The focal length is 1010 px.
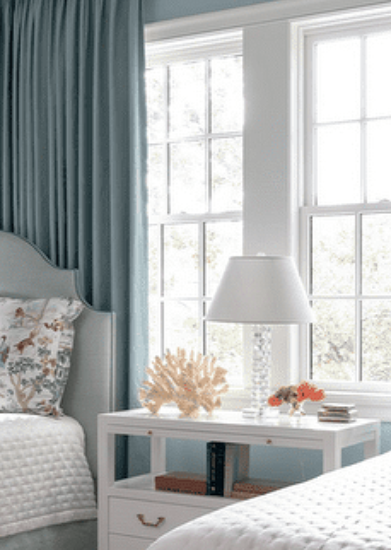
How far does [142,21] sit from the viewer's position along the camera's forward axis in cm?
427

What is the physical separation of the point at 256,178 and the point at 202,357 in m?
0.79

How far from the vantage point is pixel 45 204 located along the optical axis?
4.52m

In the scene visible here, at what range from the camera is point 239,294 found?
11.6ft

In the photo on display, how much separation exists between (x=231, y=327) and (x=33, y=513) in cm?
111

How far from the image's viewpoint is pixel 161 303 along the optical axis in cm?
441

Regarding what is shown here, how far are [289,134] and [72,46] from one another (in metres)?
1.09

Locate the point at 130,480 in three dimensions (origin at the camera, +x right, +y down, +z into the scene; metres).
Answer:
(-0.25, 0.79, 3.84)

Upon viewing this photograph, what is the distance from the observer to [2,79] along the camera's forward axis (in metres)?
4.64

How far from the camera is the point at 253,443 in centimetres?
336

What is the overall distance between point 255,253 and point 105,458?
1.01m

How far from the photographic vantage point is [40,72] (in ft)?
14.9

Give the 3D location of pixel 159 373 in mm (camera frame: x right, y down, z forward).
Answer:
(-133, 363, 3729)

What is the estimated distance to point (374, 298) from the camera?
152 inches

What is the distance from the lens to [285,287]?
11.7ft

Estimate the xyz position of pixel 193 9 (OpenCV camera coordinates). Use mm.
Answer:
(-8, -1095, 4198)

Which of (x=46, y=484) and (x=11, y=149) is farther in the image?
(x=11, y=149)

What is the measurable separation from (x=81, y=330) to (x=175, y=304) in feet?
1.43

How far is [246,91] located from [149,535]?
178 centimetres
